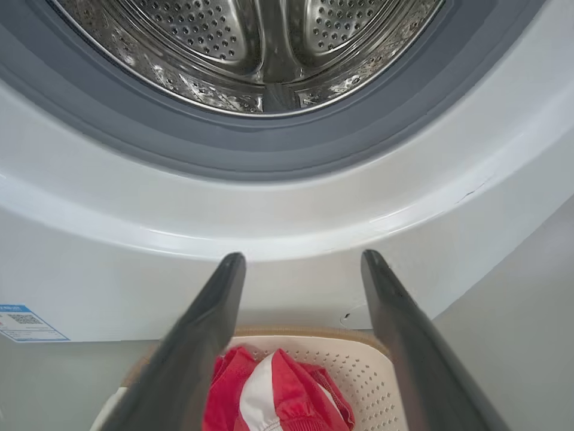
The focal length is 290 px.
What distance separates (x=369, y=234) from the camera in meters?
0.285

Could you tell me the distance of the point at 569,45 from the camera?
16.2 cm

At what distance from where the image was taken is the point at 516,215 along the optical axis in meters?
0.246

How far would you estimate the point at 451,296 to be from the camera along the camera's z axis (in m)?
0.361

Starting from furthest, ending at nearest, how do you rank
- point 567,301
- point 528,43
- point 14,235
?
point 567,301, point 14,235, point 528,43

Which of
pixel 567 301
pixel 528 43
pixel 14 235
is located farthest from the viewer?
pixel 567 301

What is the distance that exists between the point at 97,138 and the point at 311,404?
11.41 inches

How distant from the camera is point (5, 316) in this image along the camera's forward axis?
330 millimetres

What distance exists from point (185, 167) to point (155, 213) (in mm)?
60

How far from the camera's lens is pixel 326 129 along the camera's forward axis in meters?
0.234

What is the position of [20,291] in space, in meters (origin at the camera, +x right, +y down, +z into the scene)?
(-0.262, 0.075, 0.294)

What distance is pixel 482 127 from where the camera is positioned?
0.207m

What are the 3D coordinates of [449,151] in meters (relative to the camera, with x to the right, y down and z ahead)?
(0.131, -0.051, 0.223)

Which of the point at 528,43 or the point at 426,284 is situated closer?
the point at 528,43

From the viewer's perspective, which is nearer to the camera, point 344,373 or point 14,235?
point 14,235

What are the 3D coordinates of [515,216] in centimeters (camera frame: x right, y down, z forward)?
(21.1, 0.0, 24.7)

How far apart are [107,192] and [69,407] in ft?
0.983

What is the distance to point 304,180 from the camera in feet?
0.840

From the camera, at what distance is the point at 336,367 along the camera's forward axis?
0.373 meters

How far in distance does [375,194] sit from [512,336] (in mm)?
524

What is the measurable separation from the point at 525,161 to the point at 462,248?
0.334 ft

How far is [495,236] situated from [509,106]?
0.130m

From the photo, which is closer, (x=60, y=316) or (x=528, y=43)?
(x=528, y=43)
